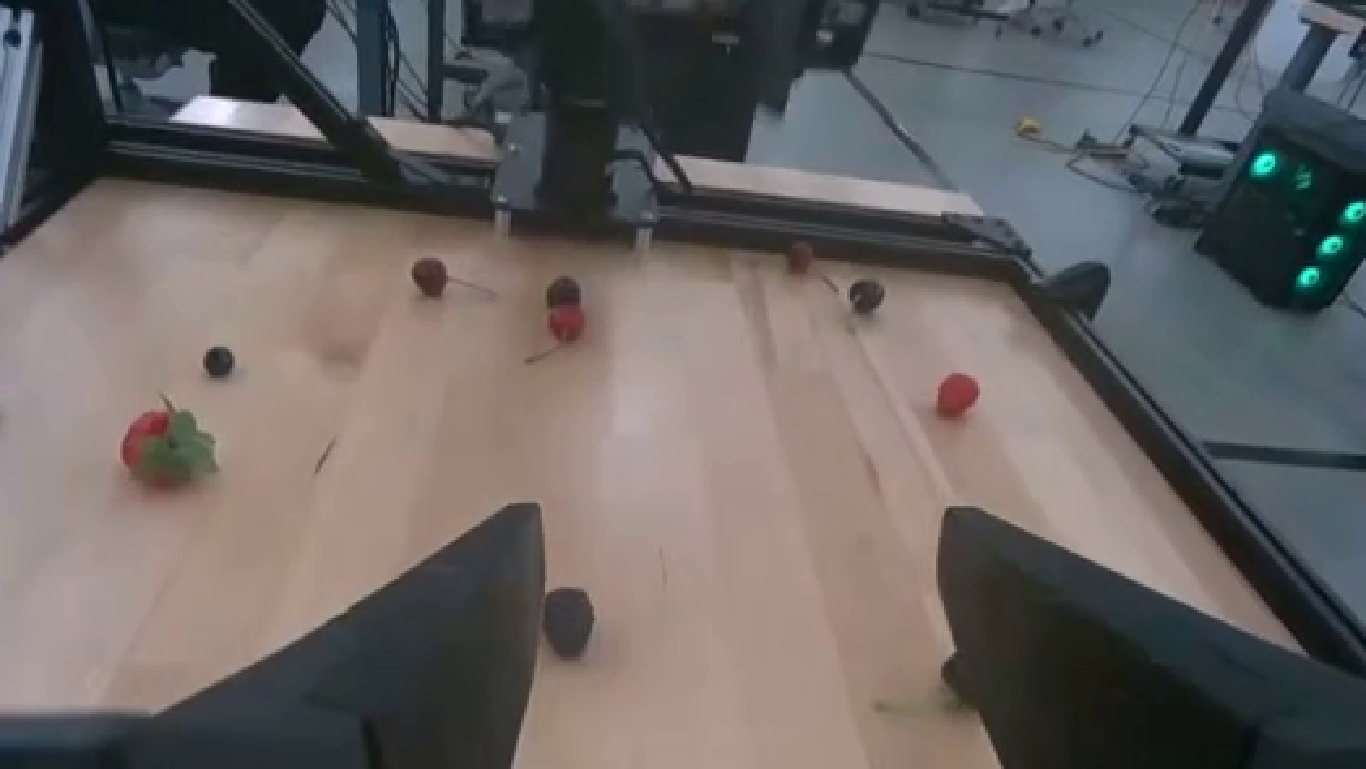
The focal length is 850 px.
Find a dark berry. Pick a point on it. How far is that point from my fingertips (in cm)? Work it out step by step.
Where the fingertips would meet: pixel (731, 562), depth ≈ 10.9 cm
Dark berry: pixel (572, 619), depth ≈ 34.1 cm
Ahead = object depth - fingertip depth = 34.1 - 10.9 = 23.2 cm
Right of the fingertips ≈ -4.2 cm
Down from the fingertips ≈ 6.3 cm
Straight-line distance = √(ahead² + right² + down²) = √(23.2² + (-4.2)² + 6.3²) = 24.4 cm
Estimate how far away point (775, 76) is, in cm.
37.5
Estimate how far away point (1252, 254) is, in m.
3.038
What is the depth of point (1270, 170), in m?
3.010
